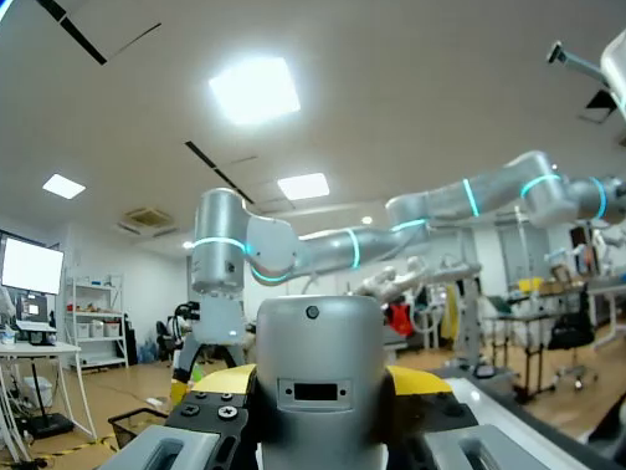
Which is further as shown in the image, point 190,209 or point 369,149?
point 190,209

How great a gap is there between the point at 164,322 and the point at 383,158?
5.25m

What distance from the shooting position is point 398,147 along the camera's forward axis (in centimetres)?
276.5

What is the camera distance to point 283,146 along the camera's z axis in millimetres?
2664

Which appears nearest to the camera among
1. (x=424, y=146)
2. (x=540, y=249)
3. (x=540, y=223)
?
(x=540, y=223)

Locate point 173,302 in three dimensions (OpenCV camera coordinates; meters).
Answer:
(-3.174, 1.462, 5.210)

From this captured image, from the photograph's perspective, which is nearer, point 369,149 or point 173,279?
point 369,149

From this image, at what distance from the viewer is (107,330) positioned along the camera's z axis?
3.33 metres

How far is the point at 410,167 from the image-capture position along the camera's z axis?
3.17m

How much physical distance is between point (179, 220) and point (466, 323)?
4388 mm

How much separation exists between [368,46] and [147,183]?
9.631 feet

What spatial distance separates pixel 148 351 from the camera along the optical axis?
4137 mm

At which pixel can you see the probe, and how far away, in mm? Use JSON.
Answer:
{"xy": [322, 433], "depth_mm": 67}

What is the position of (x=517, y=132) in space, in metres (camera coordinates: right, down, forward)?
(2.338, -1.263, 2.212)

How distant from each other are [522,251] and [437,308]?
193.5 cm

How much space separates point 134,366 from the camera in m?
3.53

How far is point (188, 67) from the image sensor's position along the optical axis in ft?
4.91

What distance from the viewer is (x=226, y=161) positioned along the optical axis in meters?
2.77
